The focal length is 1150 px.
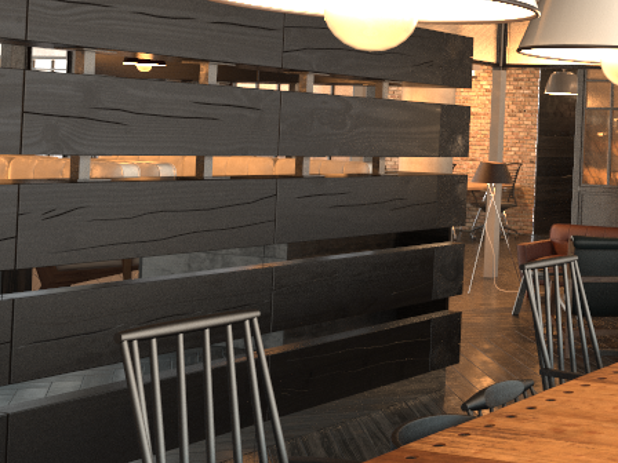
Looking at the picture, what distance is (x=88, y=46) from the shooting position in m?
4.68

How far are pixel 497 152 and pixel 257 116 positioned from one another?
6671mm

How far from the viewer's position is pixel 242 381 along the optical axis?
5427 millimetres

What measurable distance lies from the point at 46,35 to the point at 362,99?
1.70 meters

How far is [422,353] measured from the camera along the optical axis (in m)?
6.44

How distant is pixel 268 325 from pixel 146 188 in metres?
0.92

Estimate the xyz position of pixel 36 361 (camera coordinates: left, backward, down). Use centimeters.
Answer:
(85, -466, 43)

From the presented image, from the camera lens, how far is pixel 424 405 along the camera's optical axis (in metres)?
6.33

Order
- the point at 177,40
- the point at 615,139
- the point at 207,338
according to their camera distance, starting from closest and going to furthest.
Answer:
the point at 207,338 → the point at 177,40 → the point at 615,139

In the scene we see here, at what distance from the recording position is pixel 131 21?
190 inches

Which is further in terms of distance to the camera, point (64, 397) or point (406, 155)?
point (406, 155)

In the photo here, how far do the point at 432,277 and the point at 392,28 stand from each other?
206 inches

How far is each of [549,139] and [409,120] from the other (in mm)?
11318

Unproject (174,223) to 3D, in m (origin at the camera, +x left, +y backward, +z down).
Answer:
(0.48, -5.06, -0.04)

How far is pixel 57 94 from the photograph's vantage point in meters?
4.61

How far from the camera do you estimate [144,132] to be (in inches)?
193

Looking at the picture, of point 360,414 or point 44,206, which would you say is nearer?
point 44,206

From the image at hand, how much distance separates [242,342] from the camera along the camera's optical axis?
549 centimetres

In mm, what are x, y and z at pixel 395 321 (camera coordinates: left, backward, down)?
(-431, -6320, 474)

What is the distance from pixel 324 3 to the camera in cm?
129

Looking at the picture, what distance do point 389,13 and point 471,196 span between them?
16.5 metres

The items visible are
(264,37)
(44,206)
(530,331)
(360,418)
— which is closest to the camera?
(44,206)

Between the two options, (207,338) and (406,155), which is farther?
(406,155)
